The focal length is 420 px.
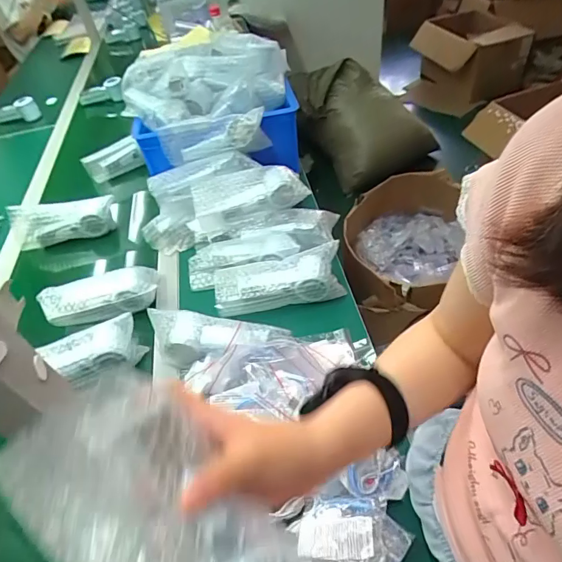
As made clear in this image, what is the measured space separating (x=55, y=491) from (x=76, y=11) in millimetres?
2272

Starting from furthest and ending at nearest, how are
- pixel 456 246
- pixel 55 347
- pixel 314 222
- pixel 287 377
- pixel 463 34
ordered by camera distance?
pixel 463 34 → pixel 456 246 → pixel 314 222 → pixel 55 347 → pixel 287 377

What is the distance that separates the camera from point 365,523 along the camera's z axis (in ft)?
1.459

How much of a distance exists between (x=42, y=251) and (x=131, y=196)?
1.087 ft

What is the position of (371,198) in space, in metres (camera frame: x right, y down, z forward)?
(0.304, -0.276, 1.399)

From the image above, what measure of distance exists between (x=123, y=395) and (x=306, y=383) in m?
0.311

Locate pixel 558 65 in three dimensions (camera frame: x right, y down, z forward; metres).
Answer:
(1.326, -1.029, 2.001)

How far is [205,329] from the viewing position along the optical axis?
625 mm

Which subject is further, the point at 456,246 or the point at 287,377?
the point at 456,246

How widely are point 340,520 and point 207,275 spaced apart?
448 millimetres

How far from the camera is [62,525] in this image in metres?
0.212

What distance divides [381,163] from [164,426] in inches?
76.85

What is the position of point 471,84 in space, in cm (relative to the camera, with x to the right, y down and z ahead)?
(107.4, -110.8, 235.5)

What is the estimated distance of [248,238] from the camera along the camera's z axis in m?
0.769

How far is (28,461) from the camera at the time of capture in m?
0.214

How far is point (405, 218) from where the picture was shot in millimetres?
1540

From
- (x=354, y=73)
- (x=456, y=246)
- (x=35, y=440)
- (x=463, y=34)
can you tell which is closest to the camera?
(x=35, y=440)

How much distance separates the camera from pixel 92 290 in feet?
2.385

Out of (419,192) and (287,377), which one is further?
(419,192)

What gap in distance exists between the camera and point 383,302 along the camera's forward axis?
1202 millimetres

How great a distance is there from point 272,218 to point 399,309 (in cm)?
56.6

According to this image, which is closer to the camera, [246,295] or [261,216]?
[246,295]

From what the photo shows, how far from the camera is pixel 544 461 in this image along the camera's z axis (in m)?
0.215
